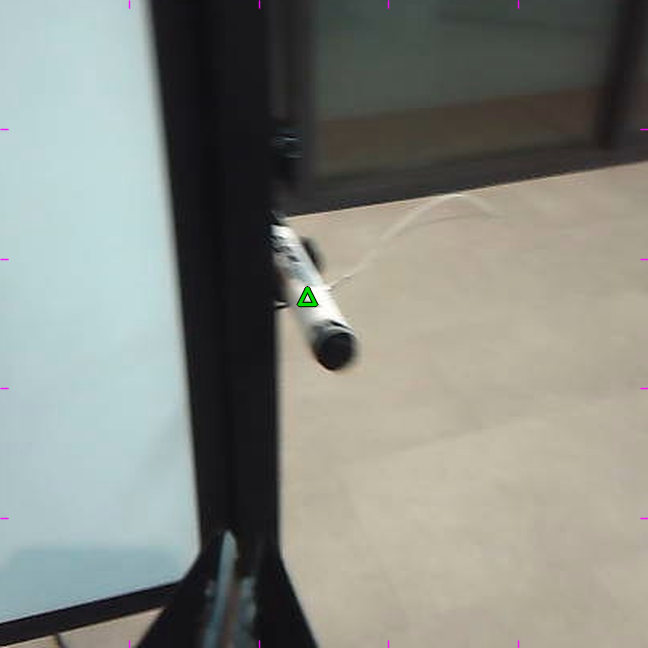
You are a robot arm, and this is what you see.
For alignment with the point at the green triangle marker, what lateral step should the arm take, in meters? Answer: 0.004 m right.
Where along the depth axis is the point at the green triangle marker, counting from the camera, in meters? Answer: 0.265 m.
